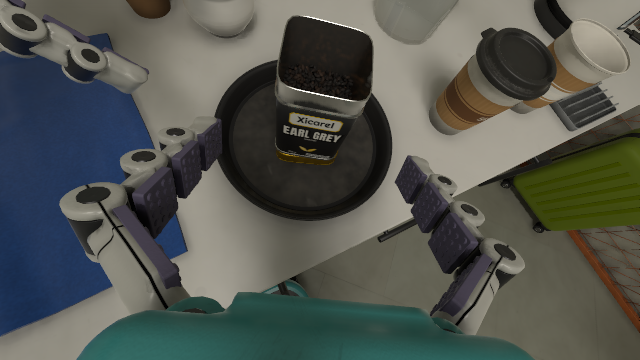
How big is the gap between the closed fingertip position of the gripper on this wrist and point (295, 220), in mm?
141

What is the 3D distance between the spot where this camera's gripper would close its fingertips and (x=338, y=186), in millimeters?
145

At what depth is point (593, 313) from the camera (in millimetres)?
1268

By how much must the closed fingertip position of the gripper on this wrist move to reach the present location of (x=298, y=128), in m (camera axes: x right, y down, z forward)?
(-0.017, -0.030, 0.065)

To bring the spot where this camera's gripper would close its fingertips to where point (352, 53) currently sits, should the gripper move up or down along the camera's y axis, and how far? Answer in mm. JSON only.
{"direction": "up", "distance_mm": 101}

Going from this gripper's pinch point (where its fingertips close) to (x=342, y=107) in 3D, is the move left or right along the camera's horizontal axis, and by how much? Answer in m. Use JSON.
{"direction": "right", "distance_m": 0.020}

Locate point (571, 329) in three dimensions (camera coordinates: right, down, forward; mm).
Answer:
(1324, 787, 1216)

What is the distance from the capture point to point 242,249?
25.1 centimetres

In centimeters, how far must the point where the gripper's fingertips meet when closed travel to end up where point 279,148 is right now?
12.4

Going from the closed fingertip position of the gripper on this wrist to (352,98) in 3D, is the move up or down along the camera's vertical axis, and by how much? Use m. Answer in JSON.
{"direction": "up", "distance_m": 0.066}

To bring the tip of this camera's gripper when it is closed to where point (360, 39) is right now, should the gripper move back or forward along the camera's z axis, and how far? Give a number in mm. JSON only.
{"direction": "forward", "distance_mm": 52}

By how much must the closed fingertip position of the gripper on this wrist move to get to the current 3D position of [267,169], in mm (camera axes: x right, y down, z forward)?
(-61, 5, 130)

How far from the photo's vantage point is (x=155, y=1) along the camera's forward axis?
0.30m

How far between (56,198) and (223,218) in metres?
0.16

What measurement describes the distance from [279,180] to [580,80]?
41.6cm

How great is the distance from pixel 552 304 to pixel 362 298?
1.07m

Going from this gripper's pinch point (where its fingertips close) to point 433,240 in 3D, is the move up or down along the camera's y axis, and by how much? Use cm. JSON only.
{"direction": "down", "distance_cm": 4.7}

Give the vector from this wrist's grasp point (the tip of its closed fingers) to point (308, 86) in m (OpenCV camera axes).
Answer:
(-0.009, -0.074, 0.078)

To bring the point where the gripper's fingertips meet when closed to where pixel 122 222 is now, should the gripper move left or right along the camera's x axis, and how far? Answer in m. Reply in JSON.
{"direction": "left", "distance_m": 0.054}

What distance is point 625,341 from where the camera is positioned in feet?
4.11
